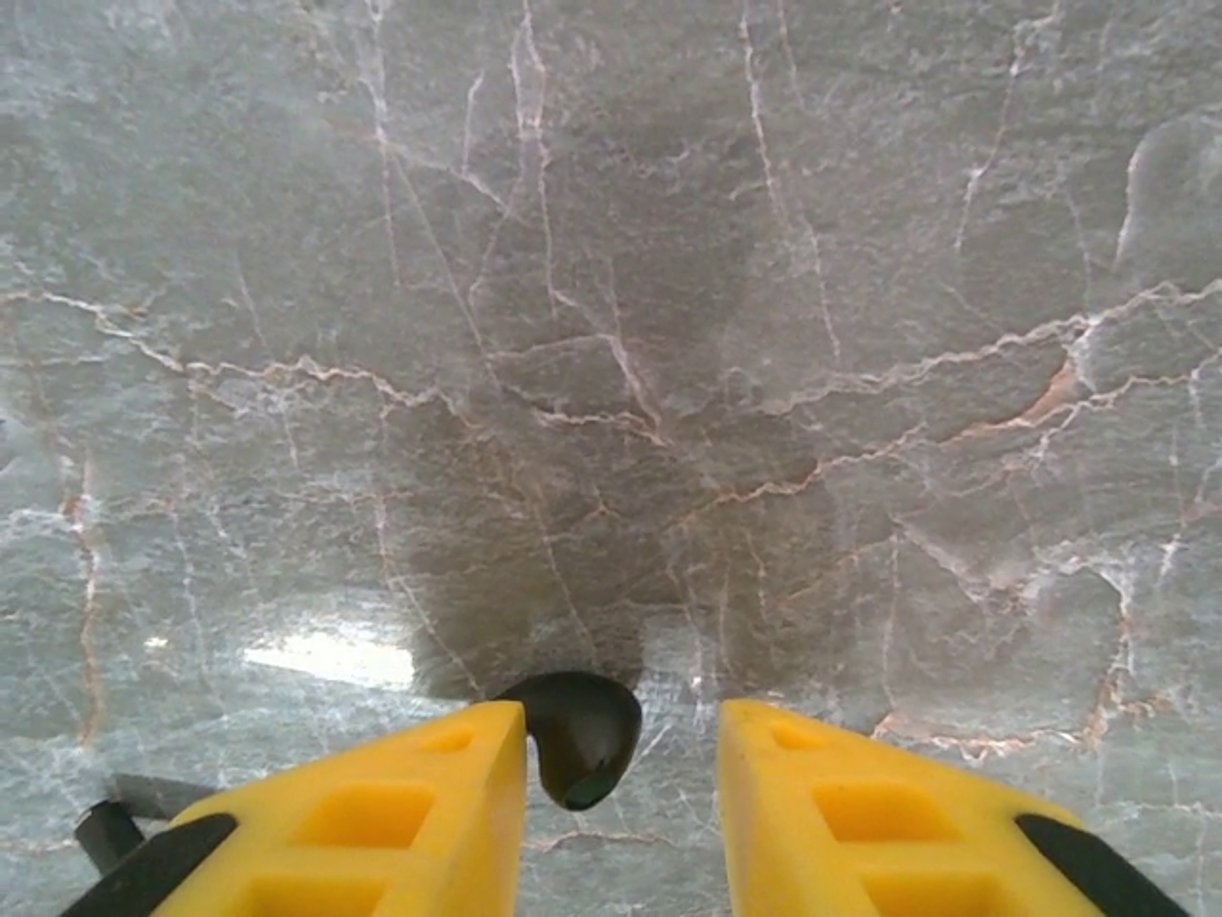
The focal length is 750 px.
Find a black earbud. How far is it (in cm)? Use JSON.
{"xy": [583, 717], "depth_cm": 9.5}
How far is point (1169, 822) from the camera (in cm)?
10.8
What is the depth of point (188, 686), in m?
0.101
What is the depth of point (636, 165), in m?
0.082
